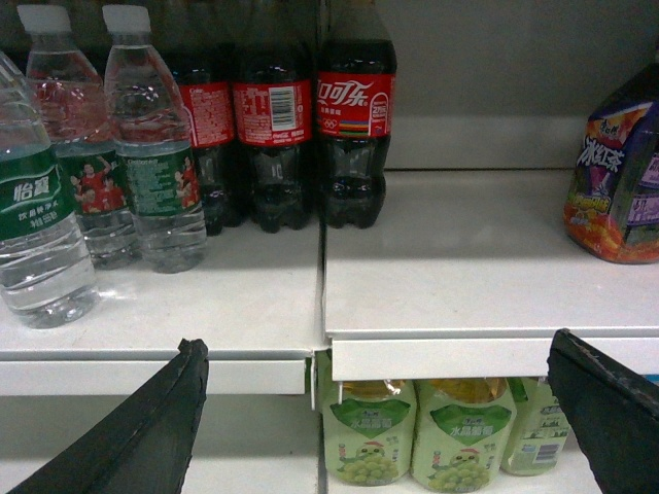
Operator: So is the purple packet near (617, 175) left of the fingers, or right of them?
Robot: Right, as far as I can tell.
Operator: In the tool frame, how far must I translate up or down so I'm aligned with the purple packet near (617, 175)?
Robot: Go 5.0 centimeters down.
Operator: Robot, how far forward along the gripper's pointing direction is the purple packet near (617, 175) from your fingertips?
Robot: Roughly 27.8 centimeters.
